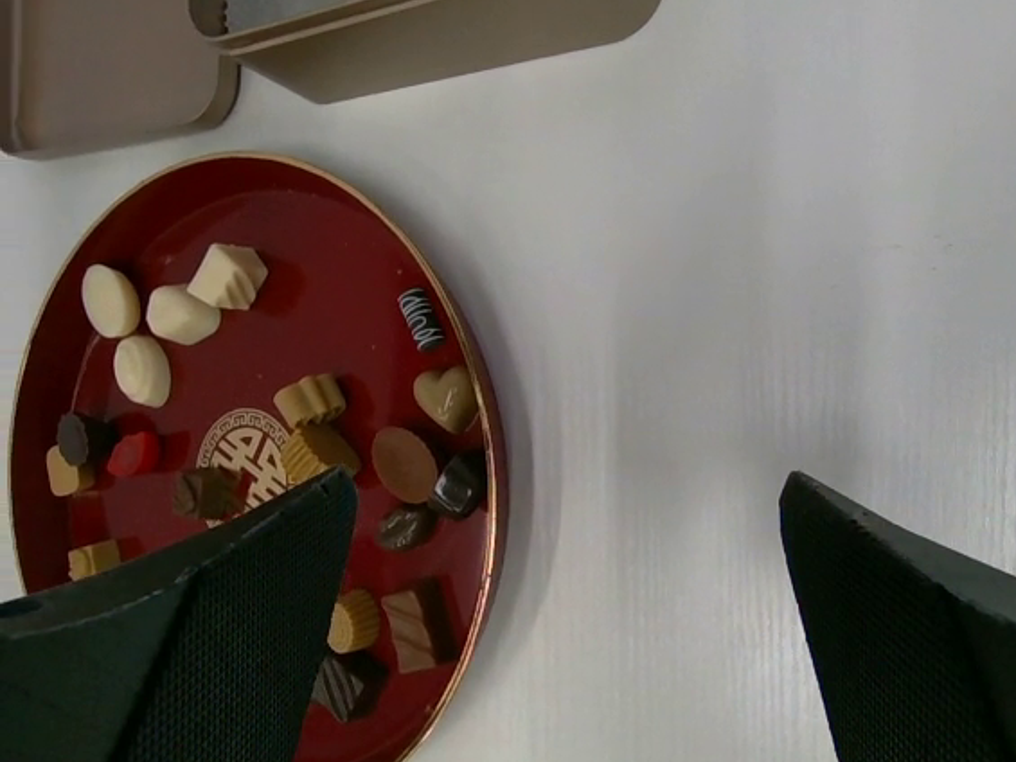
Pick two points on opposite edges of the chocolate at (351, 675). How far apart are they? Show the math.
Real size: about 2.9 cm
Opposite edges: (334, 716), (362, 652)
Size in the image = sqrt((362 - 334)^2 + (716 - 652)^2) = 70 px
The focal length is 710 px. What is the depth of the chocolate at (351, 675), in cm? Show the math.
Distance = focal length * real size / size in the image = 710 * 2.9 / 70 = 29.4 cm
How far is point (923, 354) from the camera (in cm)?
22.9
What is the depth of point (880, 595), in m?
0.101
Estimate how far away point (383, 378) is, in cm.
30.8
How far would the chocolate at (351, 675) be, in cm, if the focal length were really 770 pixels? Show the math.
Distance = focal length * real size / size in the image = 770 * 2.9 / 70 = 31.9 cm
